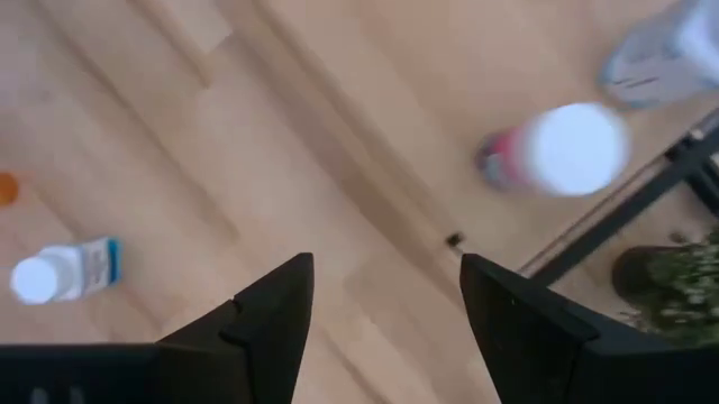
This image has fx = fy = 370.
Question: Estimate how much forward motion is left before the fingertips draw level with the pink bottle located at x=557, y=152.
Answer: Roughly 5.1 cm.

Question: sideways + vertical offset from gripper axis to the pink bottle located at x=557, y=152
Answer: Right: 7.2 cm / up: 2.3 cm.

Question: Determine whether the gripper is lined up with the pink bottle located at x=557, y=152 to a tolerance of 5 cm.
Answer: No.

